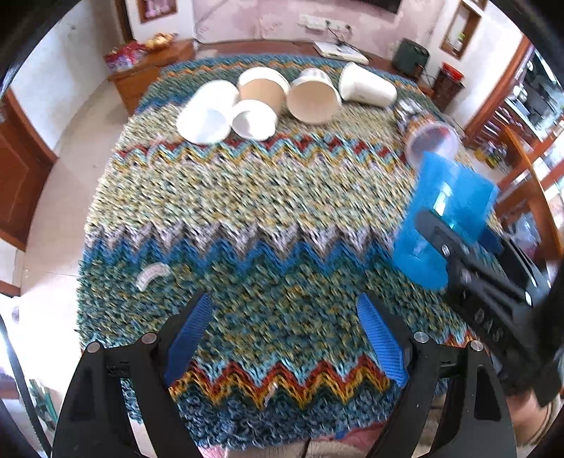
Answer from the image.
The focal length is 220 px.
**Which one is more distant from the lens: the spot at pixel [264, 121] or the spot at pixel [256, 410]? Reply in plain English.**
Of the spot at pixel [264, 121] and the spot at pixel [256, 410], the camera is farther from the spot at pixel [264, 121].

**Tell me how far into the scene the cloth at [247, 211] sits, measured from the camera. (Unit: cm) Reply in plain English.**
The range from the camera to the cloth at [247, 211] is 22 cm.

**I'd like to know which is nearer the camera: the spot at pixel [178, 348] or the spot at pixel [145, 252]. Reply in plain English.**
Between the spot at pixel [178, 348] and the spot at pixel [145, 252], the one closer to the camera is the spot at pixel [178, 348].

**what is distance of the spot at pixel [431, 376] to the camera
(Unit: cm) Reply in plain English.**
The spot at pixel [431, 376] is at a depth of 5 cm.

